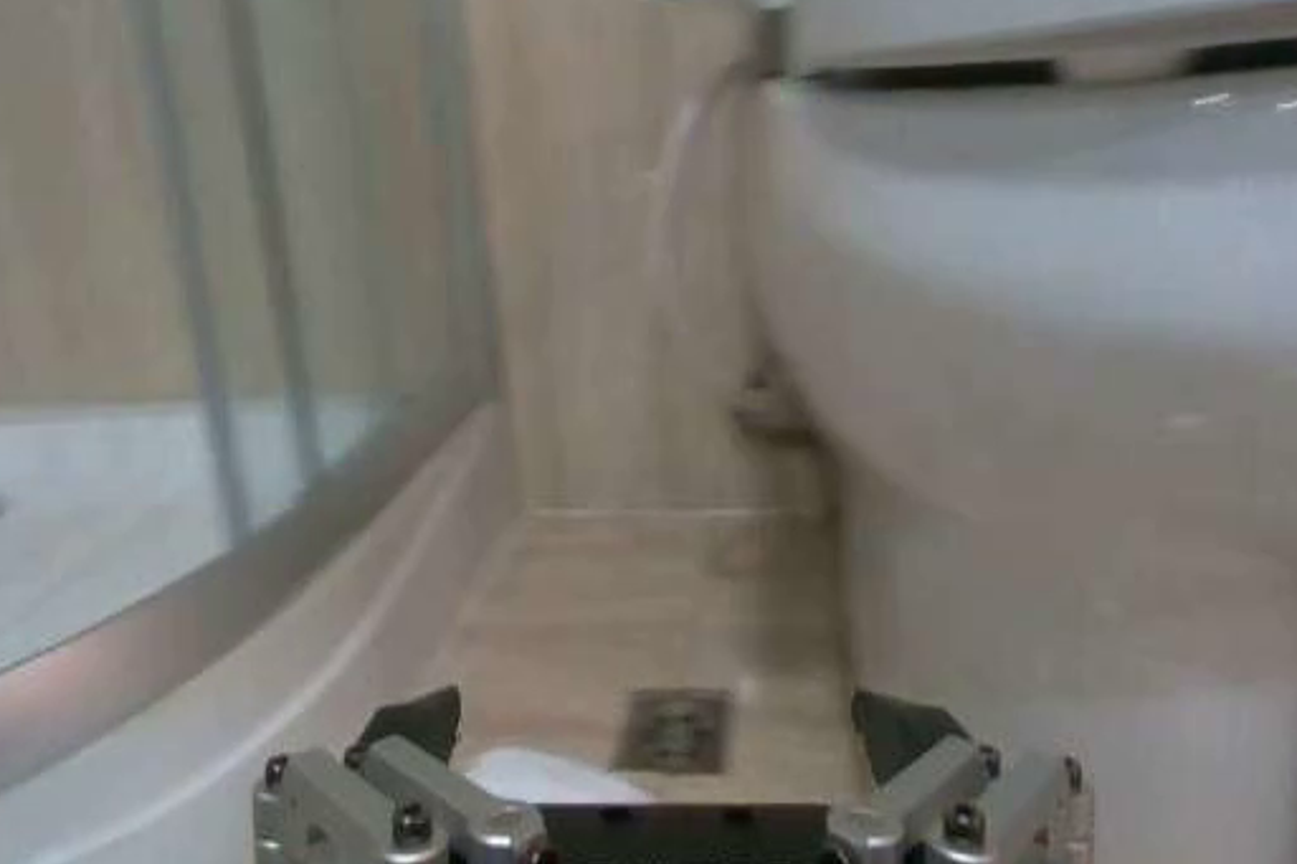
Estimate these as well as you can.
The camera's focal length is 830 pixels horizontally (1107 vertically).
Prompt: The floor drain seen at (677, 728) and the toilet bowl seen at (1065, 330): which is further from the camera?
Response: the floor drain

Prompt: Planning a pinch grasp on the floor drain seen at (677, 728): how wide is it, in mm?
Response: 103 millimetres

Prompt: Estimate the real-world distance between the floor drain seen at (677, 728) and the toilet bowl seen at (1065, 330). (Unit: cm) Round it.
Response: 54 centimetres

